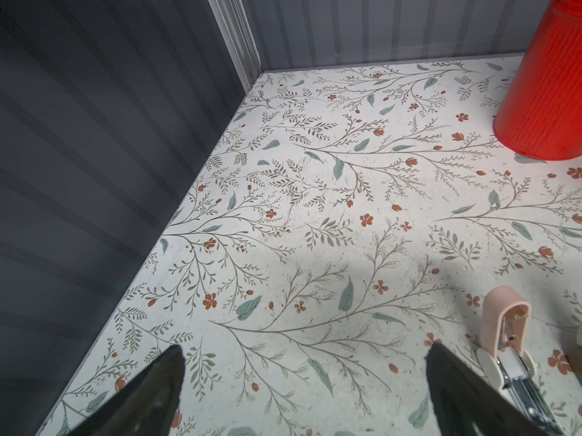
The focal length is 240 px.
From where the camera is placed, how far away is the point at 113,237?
367 mm

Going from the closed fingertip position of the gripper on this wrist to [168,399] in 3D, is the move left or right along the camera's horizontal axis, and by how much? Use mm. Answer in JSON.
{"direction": "left", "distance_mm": 46}

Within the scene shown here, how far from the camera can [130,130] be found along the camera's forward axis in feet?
1.222

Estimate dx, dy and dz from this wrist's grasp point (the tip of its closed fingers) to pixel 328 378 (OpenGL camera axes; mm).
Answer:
(30, -86, -129)

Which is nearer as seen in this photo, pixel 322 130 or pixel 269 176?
pixel 269 176

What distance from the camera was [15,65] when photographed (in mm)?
264

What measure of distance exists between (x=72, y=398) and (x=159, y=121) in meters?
0.357

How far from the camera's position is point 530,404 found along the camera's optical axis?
6.55 inches

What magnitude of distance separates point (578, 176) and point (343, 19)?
43.8 cm

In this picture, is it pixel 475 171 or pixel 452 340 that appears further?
pixel 475 171

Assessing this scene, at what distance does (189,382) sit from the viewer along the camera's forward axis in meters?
0.254

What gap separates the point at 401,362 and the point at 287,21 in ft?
1.926

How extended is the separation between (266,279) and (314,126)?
0.840 ft

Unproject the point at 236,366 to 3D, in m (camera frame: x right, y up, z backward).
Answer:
(-0.054, -0.139, -0.250)

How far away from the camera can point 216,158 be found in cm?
43.4

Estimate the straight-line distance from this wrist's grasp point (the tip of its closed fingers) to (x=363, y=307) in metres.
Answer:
0.171

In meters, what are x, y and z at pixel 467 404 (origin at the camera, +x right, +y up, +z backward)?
(0.052, -0.051, -0.068)

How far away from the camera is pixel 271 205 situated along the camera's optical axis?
0.348m

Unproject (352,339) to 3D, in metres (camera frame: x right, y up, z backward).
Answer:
(0.060, -0.110, -0.234)

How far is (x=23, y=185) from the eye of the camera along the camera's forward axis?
27.9 centimetres

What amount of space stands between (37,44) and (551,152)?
577mm

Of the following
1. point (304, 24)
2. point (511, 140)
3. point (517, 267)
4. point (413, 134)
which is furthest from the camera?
point (304, 24)

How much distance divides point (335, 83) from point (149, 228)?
1.347 feet

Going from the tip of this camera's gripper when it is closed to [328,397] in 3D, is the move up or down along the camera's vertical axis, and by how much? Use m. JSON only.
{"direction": "down", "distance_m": 0.098}

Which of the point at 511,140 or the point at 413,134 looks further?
the point at 413,134

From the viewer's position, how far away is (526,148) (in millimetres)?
277

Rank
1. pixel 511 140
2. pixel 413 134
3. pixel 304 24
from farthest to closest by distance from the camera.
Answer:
pixel 304 24 > pixel 413 134 > pixel 511 140
